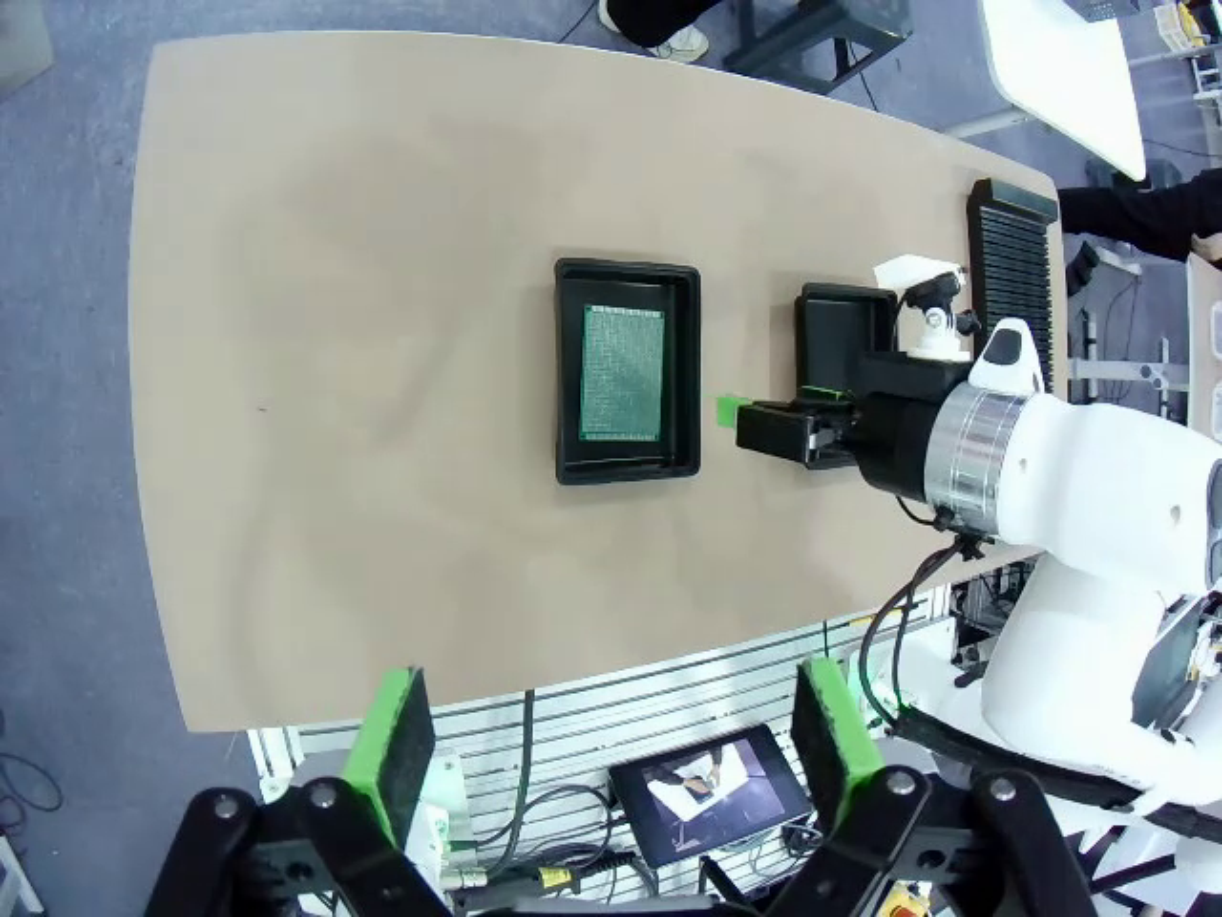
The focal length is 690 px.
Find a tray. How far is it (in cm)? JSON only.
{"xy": [629, 472], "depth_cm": 60.1}
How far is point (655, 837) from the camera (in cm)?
76.2
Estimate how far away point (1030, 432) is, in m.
0.319
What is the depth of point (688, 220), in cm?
62.1
